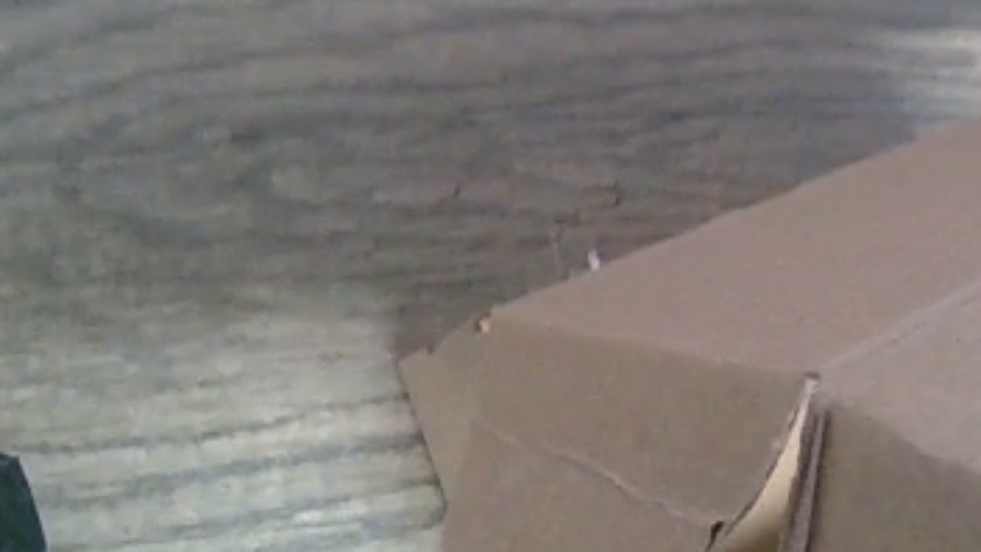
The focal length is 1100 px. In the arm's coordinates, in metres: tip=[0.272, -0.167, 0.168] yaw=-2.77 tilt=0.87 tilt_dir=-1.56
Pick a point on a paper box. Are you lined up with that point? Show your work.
Paper box: at (739, 458)
Spot straight below the gripper: (254, 528)
Offset right in the image ≈ 0.044 m
Offset up in the image ≈ 0.008 m
Image right, in the arm's axes = (cos(yaw), sin(yaw)) = (cos(-2.77), sin(-2.77)) = (-0.932, -0.363)
Image up, in the arm's axes = (-sin(yaw), cos(yaw)) = (0.363, -0.932)
Move = offset right * image right + offset up * image up = 0.044 * (-0.932, -0.363) + 0.008 * (0.363, -0.932) = (-0.038, -0.023) m
New position = tip + move = (0.272, -0.167) + (-0.038, -0.023) = (0.234, -0.190) m
Distance to move = sqrt((-0.038)^2 + (-0.023)^2) = 0.044 m
Lined up (within 0.02 m)? 0.044 >= 0.02, so no
